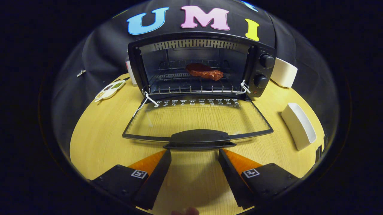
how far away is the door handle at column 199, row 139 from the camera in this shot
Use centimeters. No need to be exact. 12 centimeters
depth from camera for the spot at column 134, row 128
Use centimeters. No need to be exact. 17 centimeters
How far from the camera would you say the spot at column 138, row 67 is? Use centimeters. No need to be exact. 16 centimeters
